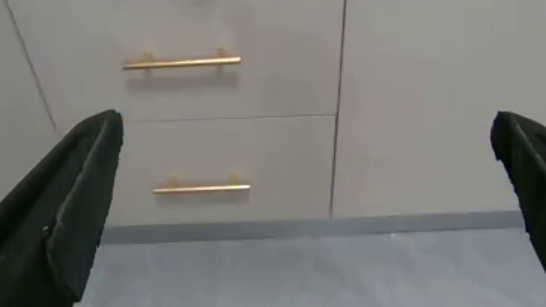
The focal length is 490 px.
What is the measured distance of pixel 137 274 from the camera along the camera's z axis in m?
0.90

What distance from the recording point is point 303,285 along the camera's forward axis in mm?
870

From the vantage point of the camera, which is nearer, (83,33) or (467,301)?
(83,33)

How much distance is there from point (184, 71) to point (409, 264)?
0.53 m

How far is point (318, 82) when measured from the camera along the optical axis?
0.72m

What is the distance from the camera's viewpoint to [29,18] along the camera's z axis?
608 mm

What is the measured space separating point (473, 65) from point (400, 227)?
0.36 m

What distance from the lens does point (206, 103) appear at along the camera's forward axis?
718 mm

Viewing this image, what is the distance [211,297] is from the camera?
2.829ft

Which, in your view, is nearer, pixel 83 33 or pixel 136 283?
pixel 83 33

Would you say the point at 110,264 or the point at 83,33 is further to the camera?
the point at 110,264

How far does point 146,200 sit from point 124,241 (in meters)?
0.15

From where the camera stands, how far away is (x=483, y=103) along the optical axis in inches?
30.56

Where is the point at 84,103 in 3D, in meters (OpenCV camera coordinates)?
(-0.268, -0.072, 0.699)

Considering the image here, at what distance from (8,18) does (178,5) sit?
212mm

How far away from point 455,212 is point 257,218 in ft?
1.25

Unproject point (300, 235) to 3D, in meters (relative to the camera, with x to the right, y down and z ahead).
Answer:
(0.052, 0.155, 0.944)

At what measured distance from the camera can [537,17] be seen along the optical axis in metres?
0.68

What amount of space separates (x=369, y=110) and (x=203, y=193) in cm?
31.3

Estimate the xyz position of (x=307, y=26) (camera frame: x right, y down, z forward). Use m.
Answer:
(0.046, -0.171, 0.654)

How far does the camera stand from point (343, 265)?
0.89m
